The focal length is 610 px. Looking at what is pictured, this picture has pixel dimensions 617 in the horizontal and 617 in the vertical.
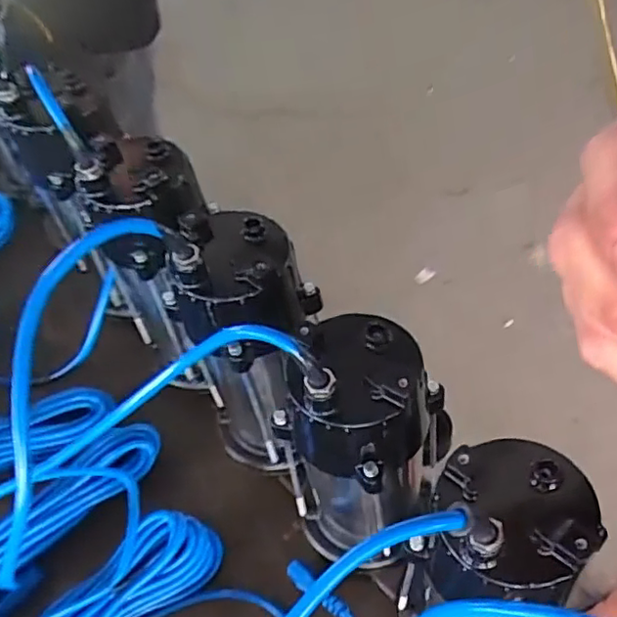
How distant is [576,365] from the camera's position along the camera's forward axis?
2045mm

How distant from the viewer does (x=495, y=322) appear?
2.100 metres

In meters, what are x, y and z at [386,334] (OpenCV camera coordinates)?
(0.051, 0.022, 0.385)

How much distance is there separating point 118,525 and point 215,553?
0.109 metres

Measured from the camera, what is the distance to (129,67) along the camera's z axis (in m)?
1.213

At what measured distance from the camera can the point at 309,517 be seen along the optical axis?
0.511 m

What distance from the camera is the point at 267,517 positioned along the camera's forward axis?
547mm

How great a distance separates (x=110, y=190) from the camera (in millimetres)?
508

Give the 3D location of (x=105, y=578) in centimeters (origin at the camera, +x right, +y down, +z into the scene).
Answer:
(-16.9, 22.9, 48.7)

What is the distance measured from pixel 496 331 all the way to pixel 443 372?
228 millimetres

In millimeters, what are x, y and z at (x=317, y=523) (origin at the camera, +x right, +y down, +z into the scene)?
(8, 193, 509)

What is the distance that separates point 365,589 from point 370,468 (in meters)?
0.184

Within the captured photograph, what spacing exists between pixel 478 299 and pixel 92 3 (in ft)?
4.411

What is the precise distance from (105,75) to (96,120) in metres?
0.649

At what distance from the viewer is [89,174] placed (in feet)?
1.641

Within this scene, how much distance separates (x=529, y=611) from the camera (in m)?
0.210

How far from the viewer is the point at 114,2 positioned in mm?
1378

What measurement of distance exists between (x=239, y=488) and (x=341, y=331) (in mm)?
247
